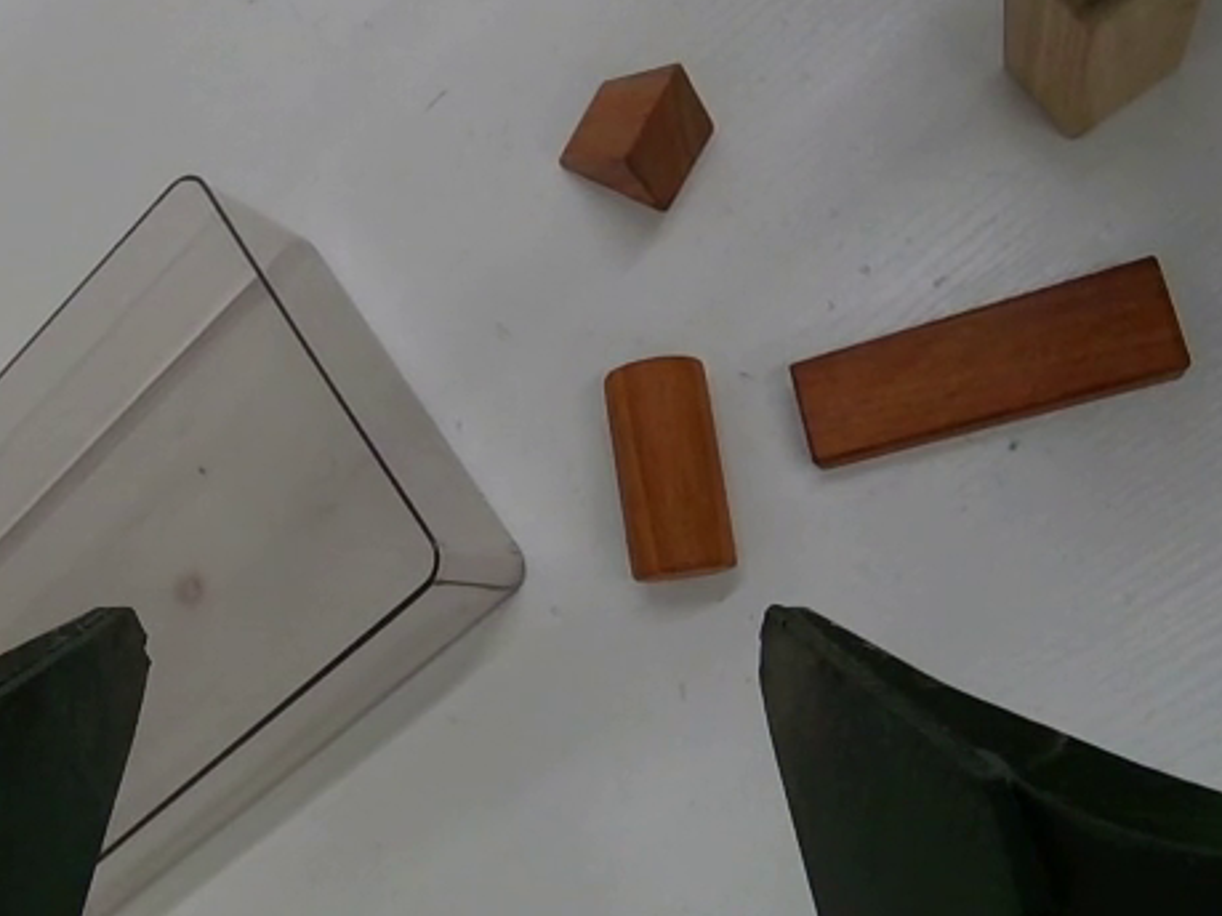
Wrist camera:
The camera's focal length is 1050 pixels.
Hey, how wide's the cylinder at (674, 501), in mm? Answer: 27 millimetres
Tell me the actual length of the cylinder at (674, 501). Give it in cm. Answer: 6.0 centimetres
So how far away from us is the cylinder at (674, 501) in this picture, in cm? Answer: 28.1 centimetres
